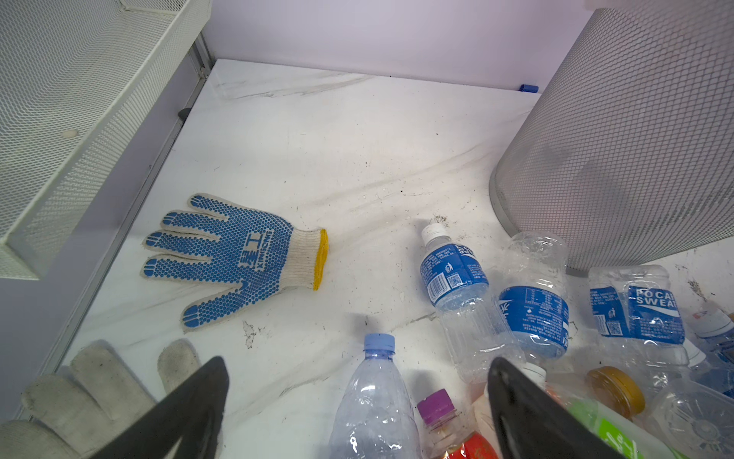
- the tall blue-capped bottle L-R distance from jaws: Right: 0.5 inches.
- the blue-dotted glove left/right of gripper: Left.
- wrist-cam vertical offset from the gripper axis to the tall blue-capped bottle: Down: 5.6 inches.
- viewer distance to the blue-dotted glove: 12.6 inches.
